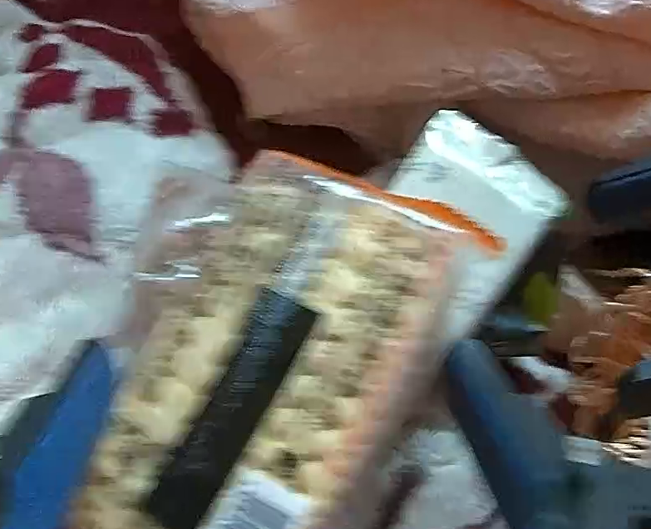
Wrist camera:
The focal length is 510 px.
Operator: Of the orange-edged cracker pack at (257, 381) and point (643, 15), which has the smaller depth? Answer in a sentence.
Robot: Of the orange-edged cracker pack at (257, 381) and point (643, 15), nearest the camera position is the orange-edged cracker pack at (257, 381).
Operator: Going by depth from the camera, is point (590, 172) the nearer one relative to point (225, 273)? True or false?
Robot: False.
Operator: the camera and point (265, 421) more than 6.9 inches apart? True or false?
Robot: False.
Operator: the depth at point (520, 442)? Answer in a sentence.
Robot: The camera is separated from point (520, 442) by 3.4 inches.
